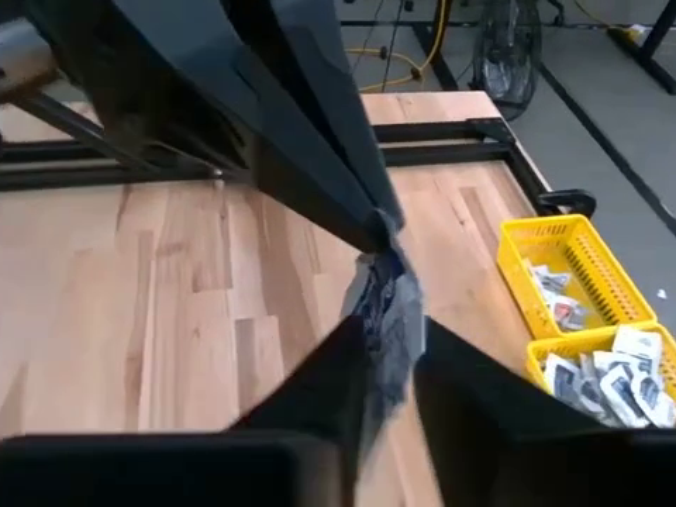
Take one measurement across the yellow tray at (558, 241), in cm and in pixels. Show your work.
Physical span ≈ 11.8 cm
Edges: (518, 302), (613, 255)
Apparent span = √((613 − 518)² + (302 − 255)²) = 106 px
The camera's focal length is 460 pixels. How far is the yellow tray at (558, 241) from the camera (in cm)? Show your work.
Distance = focal length × physical span / apparent span = 460 × 11.8 / 106 = 51.2 cm
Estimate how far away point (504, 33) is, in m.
2.099
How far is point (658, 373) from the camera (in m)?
0.438
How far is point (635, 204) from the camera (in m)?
1.906
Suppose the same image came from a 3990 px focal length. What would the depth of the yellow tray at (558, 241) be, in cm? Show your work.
Distance = focal length × physical span / apparent span = 3990 × 11.8 / 106 = 444.2 cm
